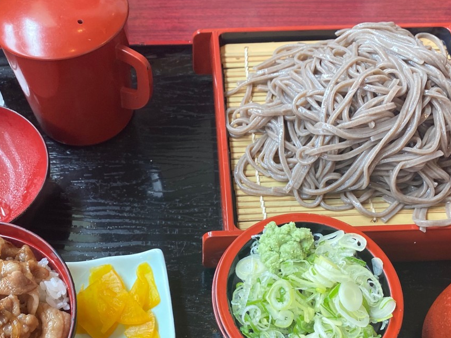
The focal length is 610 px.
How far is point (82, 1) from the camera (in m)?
0.399
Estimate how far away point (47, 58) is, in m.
0.388
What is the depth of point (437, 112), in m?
0.419
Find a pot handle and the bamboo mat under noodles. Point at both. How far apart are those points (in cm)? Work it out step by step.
Pot handle: at (141, 79), depth: about 43.0 cm
Bamboo mat under noodles: at (237, 146), depth: about 46.0 cm
Offset in the image plane: about 8.1 cm
Depth offset = 46.0 - 43.0 = 3.0 cm
Distance = sqrt(offset in the image plane^2 + depth offset^2) = sqrt(8.1^2 + 3.0^2) = 8.6 cm
